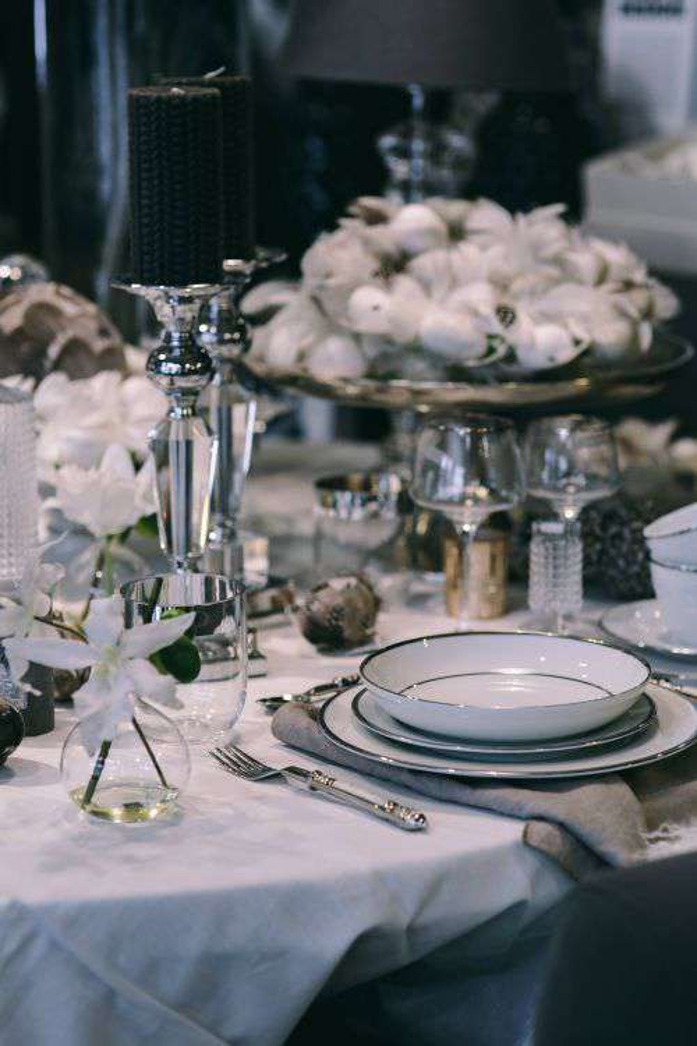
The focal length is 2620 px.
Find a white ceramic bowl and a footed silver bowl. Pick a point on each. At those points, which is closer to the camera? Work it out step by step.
White ceramic bowl: at (505, 685), depth ≈ 199.3 cm
Footed silver bowl: at (498, 385), depth ≈ 234.3 cm
Compare the depths: 199.3 < 234.3
Answer: white ceramic bowl
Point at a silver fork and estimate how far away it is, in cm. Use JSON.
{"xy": [319, 787], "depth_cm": 186.3}
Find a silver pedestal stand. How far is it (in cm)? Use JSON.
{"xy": [229, 406], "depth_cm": 231.8}
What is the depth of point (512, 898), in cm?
178.3
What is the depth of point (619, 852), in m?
1.788
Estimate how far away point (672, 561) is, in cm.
209.1
